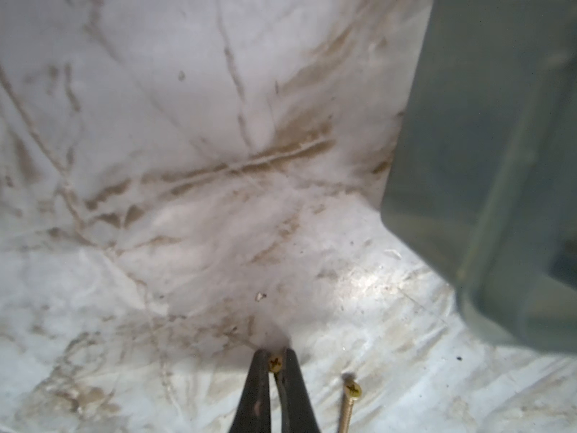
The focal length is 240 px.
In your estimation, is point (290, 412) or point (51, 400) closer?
point (290, 412)

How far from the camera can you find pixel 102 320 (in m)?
0.085

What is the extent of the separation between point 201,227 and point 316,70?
0.182 feet

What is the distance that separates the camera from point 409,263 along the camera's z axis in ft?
0.289

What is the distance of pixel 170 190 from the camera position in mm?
75

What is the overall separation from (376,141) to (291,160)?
1.03 inches

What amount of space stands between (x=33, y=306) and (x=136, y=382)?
0.151 feet

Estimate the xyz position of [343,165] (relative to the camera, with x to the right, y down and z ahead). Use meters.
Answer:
(0.017, -0.014, 0.077)

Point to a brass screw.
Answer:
[275,364]

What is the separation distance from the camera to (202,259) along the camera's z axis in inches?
3.22

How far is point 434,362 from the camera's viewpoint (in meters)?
0.101

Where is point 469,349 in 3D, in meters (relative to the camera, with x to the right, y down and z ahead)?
(0.074, 0.051, 0.101)

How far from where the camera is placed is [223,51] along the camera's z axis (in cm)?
6.7

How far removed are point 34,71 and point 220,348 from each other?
0.322 ft

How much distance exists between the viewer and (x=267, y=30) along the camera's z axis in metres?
0.066

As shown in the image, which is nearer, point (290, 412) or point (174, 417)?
point (290, 412)

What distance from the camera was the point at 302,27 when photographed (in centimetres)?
6.7
